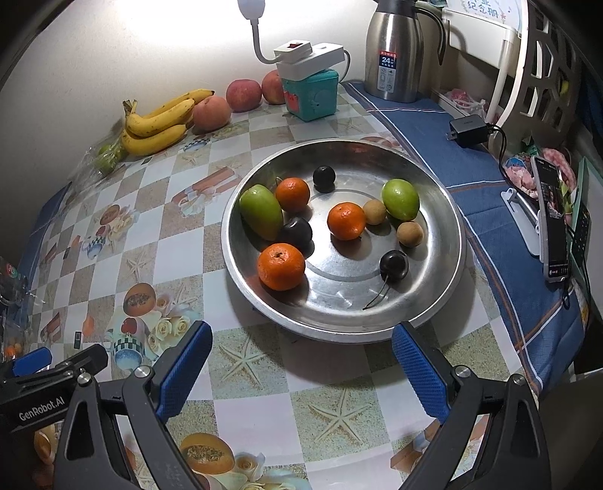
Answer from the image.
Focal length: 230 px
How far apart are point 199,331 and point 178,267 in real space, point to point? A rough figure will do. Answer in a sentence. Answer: distance from point 199,331 to point 178,267 is roughly 162 millimetres
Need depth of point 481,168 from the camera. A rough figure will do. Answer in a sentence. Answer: Point 481,168 sits 273 millimetres from the camera.
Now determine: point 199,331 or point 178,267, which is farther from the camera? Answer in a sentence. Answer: Of point 199,331 and point 178,267, the one sitting further away is point 178,267.
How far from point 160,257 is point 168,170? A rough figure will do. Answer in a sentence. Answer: Point 168,170 and point 160,257 sit about 174 millimetres from each other.
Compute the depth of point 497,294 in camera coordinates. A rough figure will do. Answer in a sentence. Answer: The camera sees point 497,294 at a depth of 178 millimetres.
